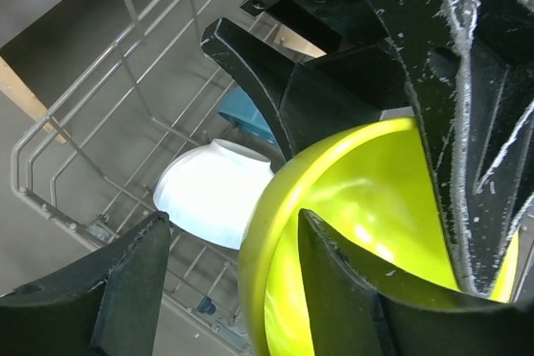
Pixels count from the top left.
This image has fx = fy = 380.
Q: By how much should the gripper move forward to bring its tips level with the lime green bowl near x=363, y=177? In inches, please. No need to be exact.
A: It's 1 in.
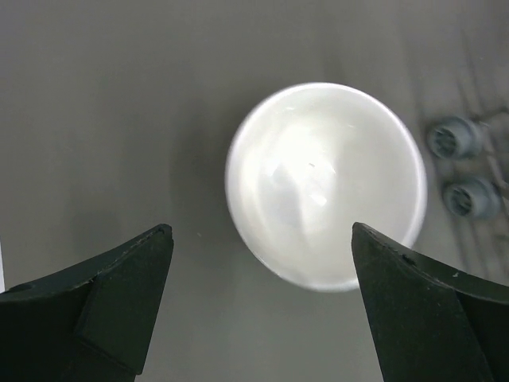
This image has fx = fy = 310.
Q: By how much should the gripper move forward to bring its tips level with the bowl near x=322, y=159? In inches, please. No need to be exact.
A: It's 3 in.
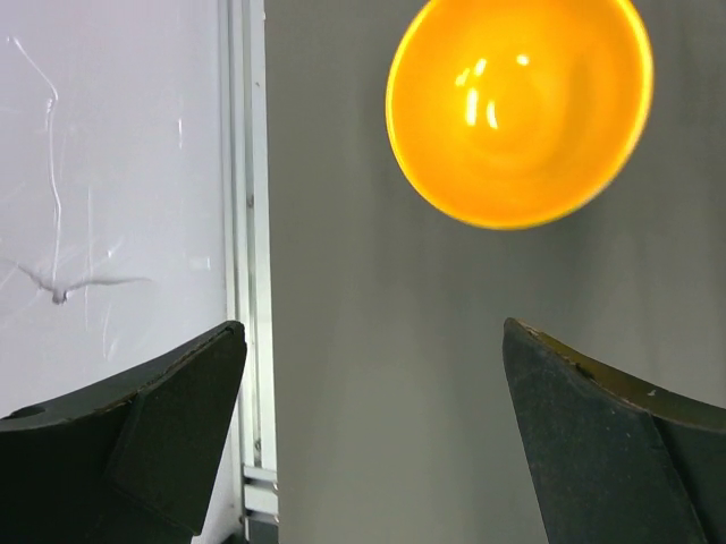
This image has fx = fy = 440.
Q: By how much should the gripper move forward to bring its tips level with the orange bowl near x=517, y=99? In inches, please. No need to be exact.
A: It's 5 in.
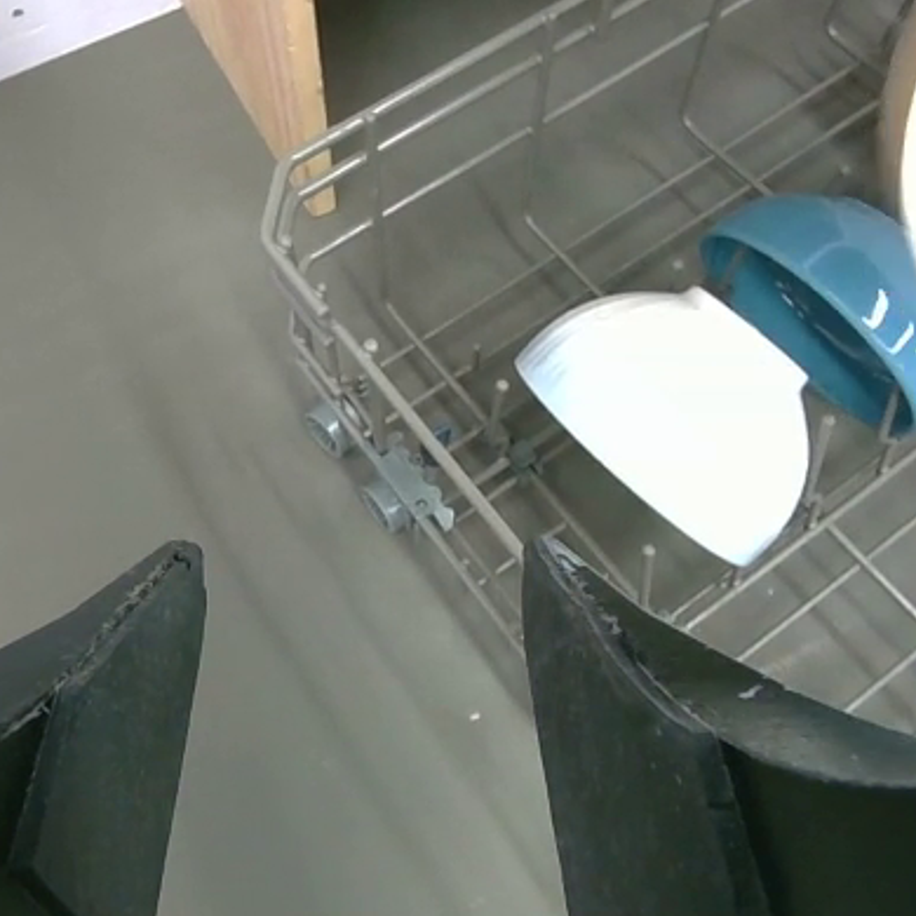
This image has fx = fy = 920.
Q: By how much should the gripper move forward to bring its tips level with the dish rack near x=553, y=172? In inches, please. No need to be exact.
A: It's 15 in.
